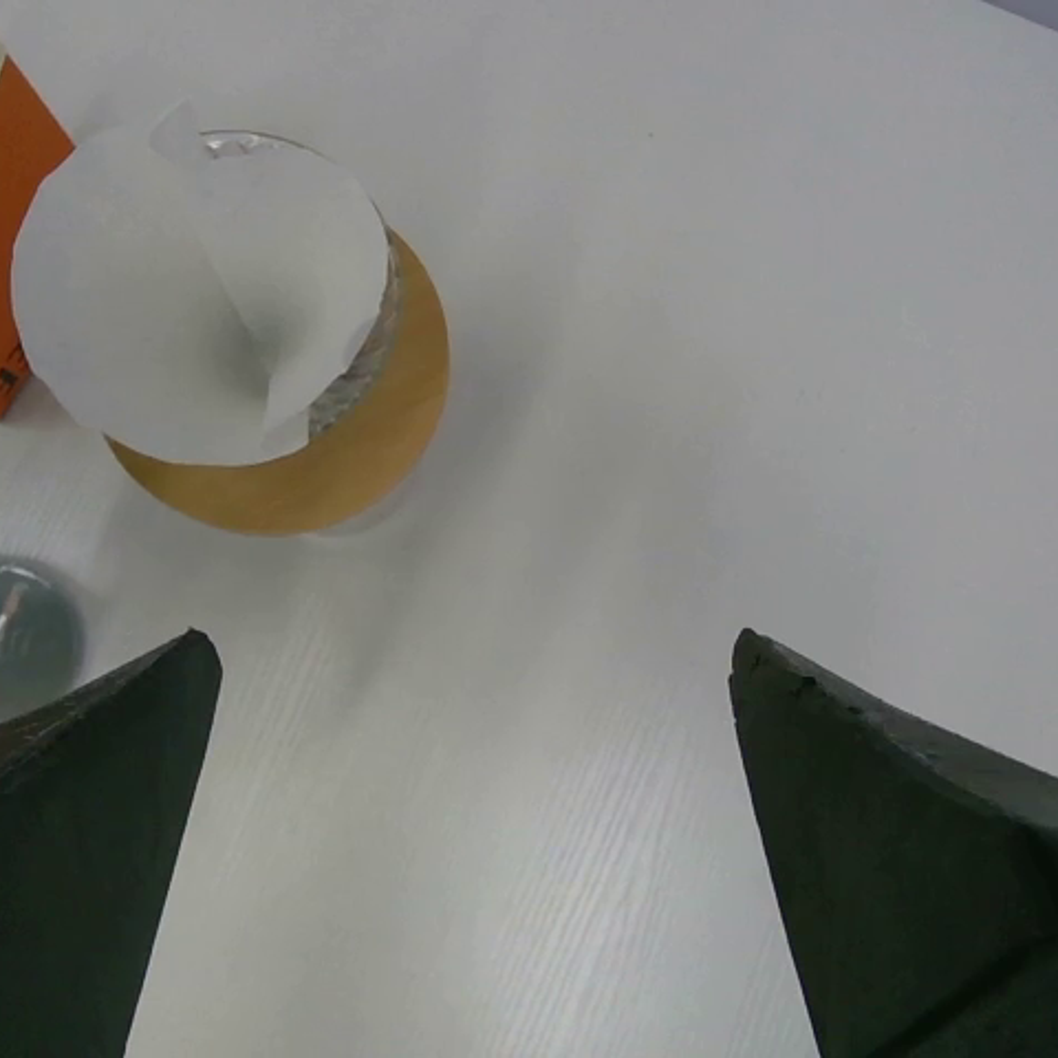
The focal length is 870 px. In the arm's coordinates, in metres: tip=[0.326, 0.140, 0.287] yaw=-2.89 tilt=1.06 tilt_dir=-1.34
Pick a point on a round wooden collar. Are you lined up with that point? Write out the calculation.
Round wooden collar: pixel (327, 483)
Going straight down, the gripper lands at: (460, 683)
Error right in the picture ≈ -0.045 m
Error up in the picture ≈ 0.061 m
Picture right, in the arm's axes = (cos(yaw), sin(yaw)) = (cos(-2.89), sin(-2.89)) = (-0.969, -0.249)
Picture up, in the arm's axes = (-sin(yaw), cos(yaw)) = (0.249, -0.969)
Move = error right · picture right + error up · picture up = -0.045 · (-0.969, -0.249) + 0.061 · (0.249, -0.969) = (0.059, -0.048) m
New position = tip + move = (0.326, 0.140) + (0.059, -0.048) = (0.385, 0.092) m
Length of the move = √(0.059² + (-0.048)²) = 0.076 m
Lined up (within 0.02 m)? 0.076 ≥ 0.02, so no
